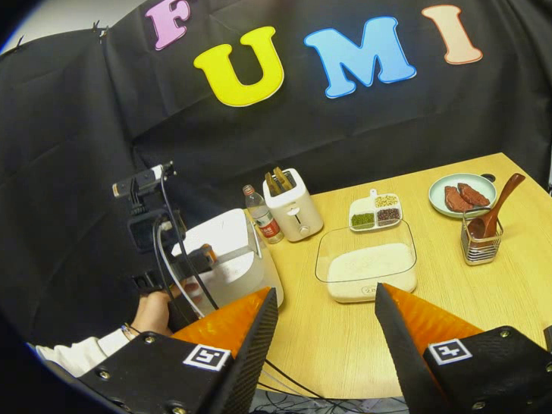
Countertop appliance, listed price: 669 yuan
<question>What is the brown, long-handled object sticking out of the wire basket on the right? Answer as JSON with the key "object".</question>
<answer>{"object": "wooden spoon"}</answer>
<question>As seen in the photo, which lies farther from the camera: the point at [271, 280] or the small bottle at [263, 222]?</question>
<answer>The small bottle at [263, 222].</answer>
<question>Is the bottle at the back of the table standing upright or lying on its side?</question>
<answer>Standing upright</answer>
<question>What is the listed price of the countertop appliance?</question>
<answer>669 yuan</answer>
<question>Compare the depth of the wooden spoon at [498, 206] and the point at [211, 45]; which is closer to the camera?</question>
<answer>The wooden spoon at [498, 206].</answer>
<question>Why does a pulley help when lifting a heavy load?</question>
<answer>It changes the direction of the pull, and several pulleys together can reduce the force needed.</answer>
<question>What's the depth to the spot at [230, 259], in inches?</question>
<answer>21.0 inches.</answer>
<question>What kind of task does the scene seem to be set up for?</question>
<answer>Preparing food</answer>
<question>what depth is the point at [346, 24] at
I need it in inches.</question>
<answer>23.5 inches.</answer>
